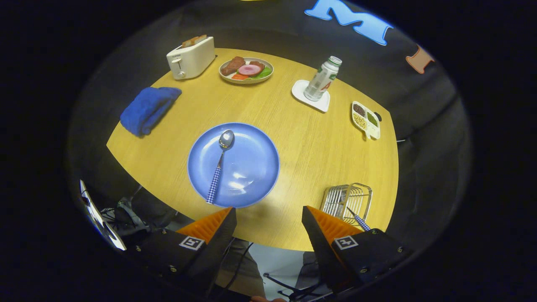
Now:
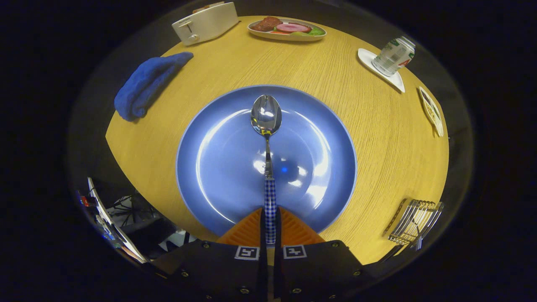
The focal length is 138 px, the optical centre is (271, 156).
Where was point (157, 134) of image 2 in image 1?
[160, 146]
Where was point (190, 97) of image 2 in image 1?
[182, 125]
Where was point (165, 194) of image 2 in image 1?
[164, 183]
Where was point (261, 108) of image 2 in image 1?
[220, 134]
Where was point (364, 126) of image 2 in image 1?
[281, 140]
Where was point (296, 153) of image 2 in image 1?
[237, 156]
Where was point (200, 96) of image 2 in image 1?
[188, 125]
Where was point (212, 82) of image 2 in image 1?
[195, 117]
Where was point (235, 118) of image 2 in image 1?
[208, 139]
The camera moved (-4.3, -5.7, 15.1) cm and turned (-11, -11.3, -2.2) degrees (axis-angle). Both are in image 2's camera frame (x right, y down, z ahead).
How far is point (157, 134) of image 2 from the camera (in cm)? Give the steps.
In image 1: (160, 146)
Lens distortion: too large to triangulate
Depth ≈ 17.5 cm
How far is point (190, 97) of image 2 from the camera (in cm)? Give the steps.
In image 1: (182, 125)
Lens distortion: too large to triangulate
Depth ≈ 18.0 cm
